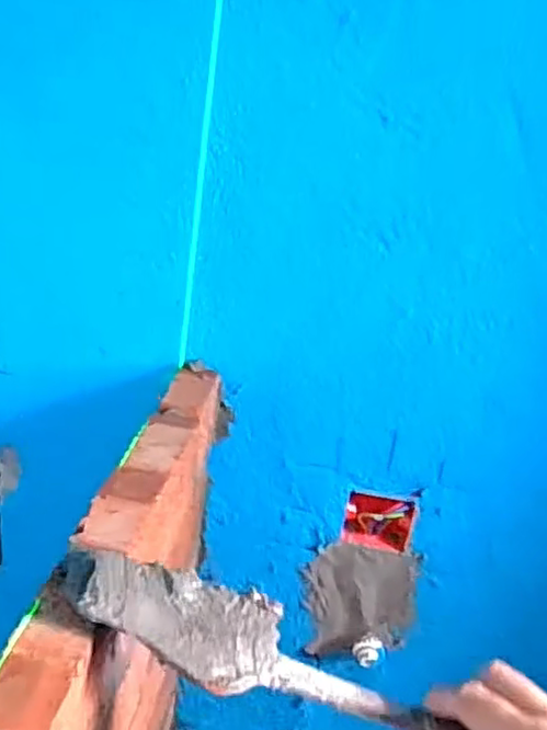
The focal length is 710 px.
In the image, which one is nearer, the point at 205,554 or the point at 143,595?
the point at 143,595

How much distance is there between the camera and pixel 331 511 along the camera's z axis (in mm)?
816

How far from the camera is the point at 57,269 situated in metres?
0.75

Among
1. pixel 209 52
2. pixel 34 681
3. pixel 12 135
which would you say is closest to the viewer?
pixel 34 681

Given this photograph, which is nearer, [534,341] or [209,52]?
[209,52]

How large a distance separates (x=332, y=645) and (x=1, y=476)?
1.544ft

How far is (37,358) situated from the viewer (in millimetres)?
793

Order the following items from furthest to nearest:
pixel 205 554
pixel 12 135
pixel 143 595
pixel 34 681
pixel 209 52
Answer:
pixel 205 554 > pixel 12 135 > pixel 209 52 > pixel 143 595 > pixel 34 681

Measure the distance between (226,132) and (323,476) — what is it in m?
0.38

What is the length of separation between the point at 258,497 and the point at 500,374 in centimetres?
29.4

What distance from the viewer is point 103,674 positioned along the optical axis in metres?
0.46

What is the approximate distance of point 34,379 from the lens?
80.5 cm

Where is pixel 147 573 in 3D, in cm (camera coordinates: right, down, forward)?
(-7.9, 13.1, 43.5)

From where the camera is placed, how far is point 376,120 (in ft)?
2.10

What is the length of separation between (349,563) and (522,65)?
554mm

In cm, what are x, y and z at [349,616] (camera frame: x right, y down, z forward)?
(9.3, 30.9, 86.2)

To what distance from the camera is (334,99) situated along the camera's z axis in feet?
2.11

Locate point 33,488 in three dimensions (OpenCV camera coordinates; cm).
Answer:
(-30.0, 15.4, 86.0)

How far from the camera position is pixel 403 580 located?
33.16 inches

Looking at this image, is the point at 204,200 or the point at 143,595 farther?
the point at 204,200

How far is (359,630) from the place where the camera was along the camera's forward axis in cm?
86.7

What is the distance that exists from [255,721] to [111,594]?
2.336 feet

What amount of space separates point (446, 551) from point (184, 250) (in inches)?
17.94
